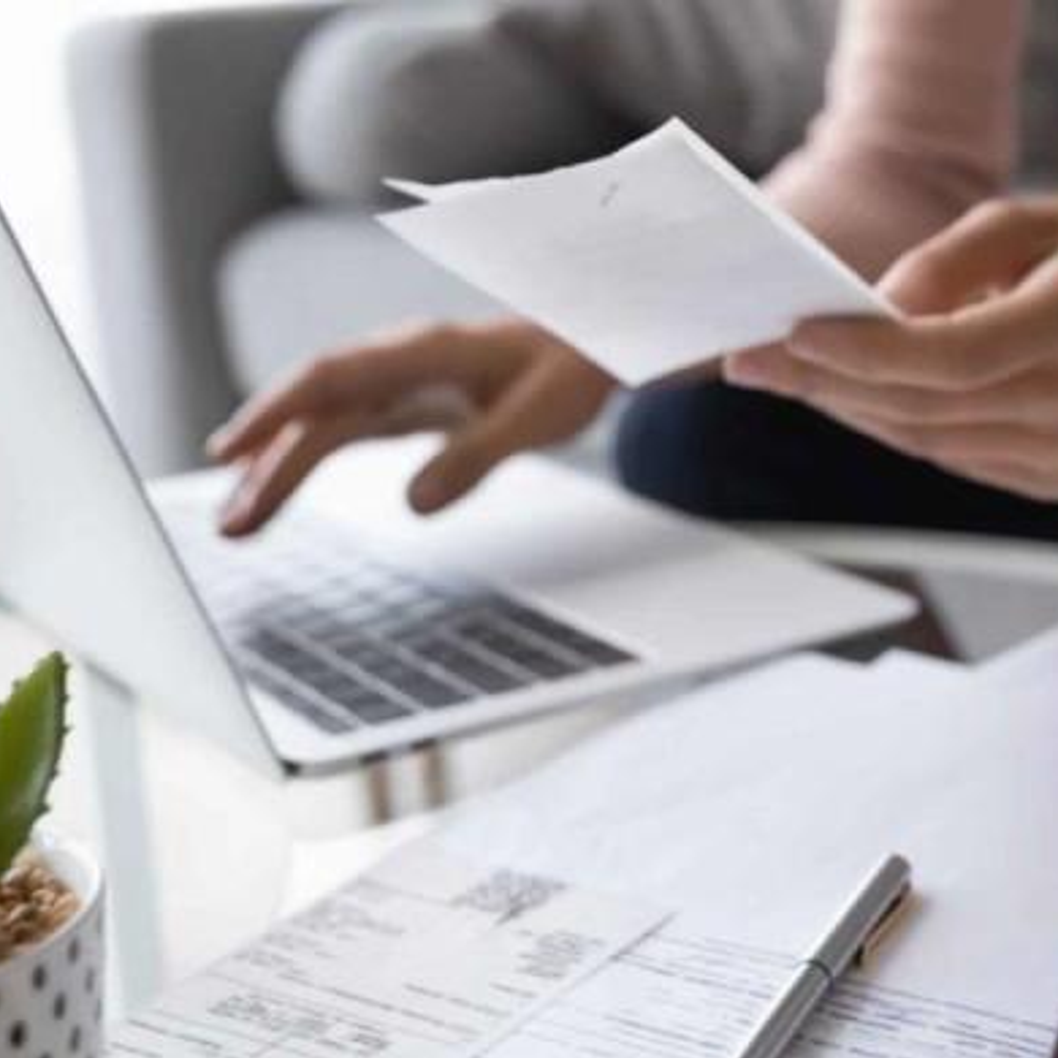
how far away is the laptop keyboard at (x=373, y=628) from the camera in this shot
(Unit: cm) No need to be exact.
101 cm
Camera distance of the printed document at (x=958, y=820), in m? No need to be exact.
0.88 m
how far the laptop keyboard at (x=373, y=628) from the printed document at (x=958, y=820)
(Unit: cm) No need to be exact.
21 cm
